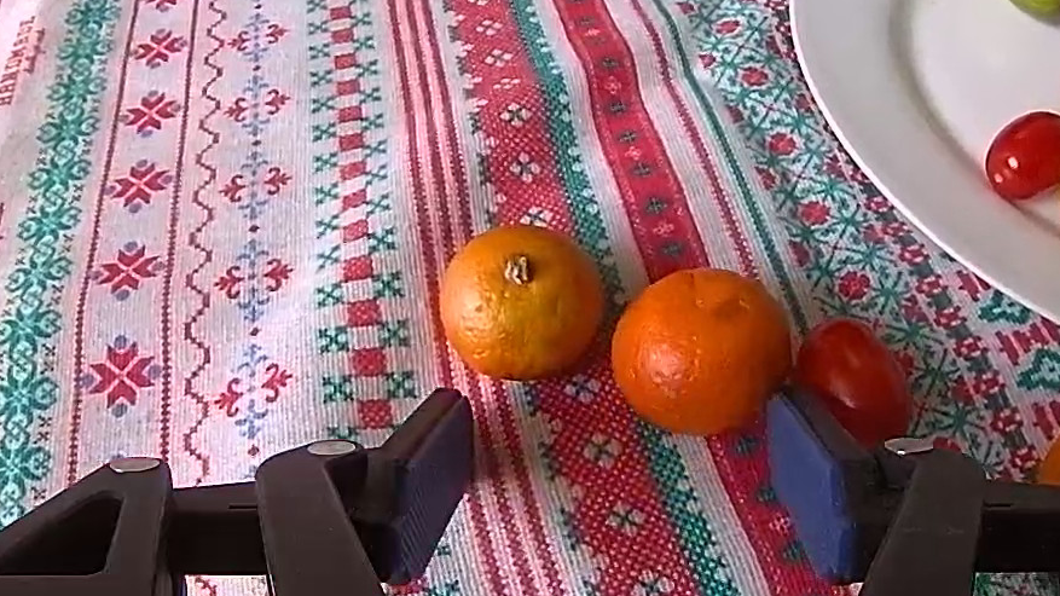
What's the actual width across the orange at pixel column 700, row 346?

31 mm

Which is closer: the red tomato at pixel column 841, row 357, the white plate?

The red tomato

